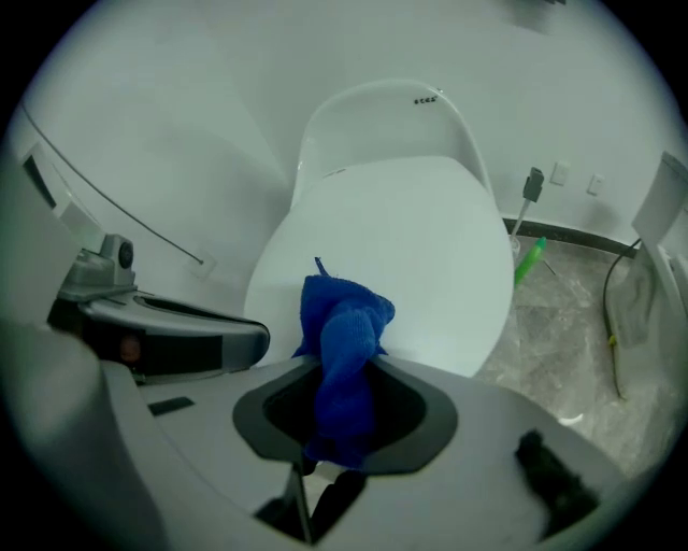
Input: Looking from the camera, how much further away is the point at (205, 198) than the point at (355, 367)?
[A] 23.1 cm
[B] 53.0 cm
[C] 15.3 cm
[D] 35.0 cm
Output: D
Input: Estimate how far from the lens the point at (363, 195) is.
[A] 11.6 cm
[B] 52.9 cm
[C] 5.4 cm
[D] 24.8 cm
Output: D
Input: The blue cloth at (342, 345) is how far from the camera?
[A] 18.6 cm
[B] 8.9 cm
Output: B
